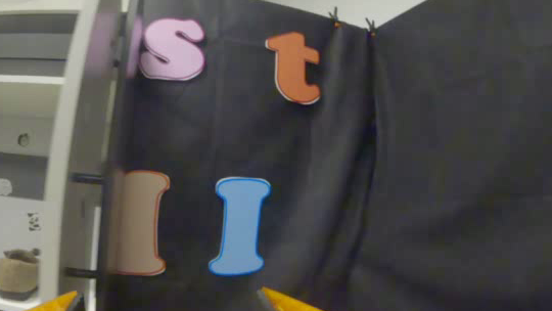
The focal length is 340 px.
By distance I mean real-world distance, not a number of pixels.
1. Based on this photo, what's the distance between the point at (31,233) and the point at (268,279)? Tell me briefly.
Around 680 mm.
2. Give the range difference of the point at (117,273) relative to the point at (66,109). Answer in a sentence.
My estimate is 462 mm.
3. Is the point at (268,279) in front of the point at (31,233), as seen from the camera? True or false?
false
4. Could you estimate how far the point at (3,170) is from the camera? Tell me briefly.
587 mm from the camera.
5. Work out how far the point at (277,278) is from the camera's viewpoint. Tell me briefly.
Approximately 933 mm.
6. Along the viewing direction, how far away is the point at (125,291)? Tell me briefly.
746 mm.
